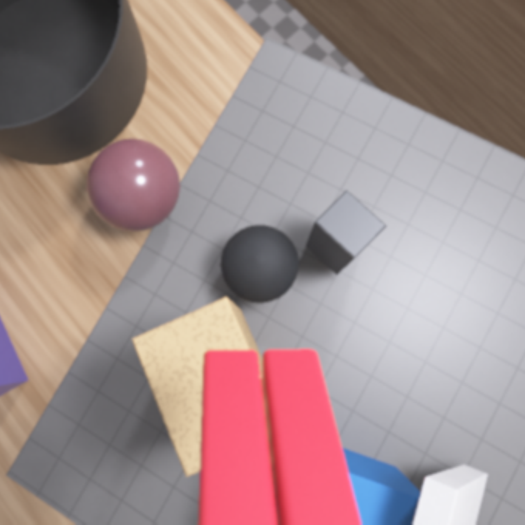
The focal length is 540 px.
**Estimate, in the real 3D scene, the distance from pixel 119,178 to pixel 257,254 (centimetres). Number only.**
8.1

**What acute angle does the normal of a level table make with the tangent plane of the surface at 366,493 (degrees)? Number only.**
90

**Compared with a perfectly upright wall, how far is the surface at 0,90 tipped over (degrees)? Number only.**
90

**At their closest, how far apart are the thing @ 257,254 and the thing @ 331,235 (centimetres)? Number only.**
0.8

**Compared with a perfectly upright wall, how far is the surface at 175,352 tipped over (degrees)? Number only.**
90

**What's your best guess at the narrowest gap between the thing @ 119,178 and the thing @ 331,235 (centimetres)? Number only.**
7.5

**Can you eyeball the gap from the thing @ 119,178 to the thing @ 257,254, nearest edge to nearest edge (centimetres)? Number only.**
3.6

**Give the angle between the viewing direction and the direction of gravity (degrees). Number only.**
8

